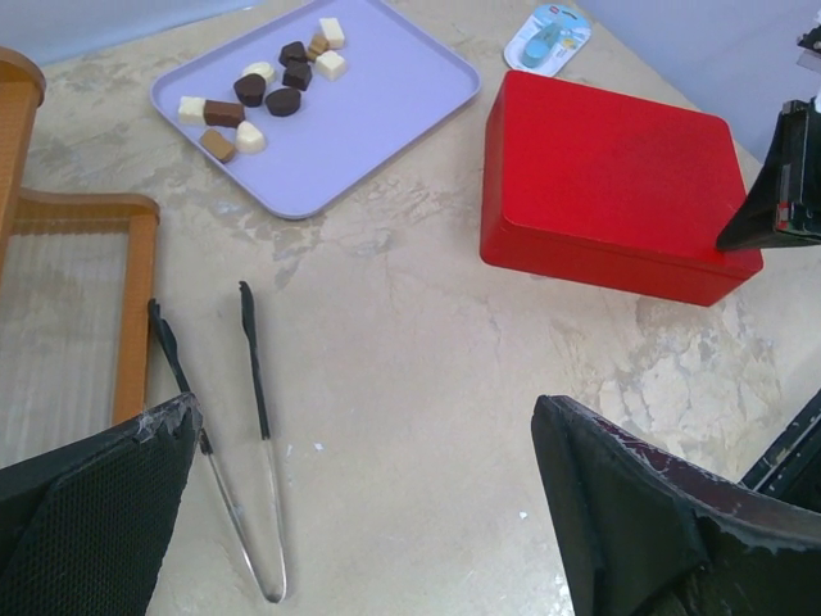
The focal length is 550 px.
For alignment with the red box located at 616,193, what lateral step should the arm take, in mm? 198 mm right
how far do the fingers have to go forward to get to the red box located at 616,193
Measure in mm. Around 336 mm
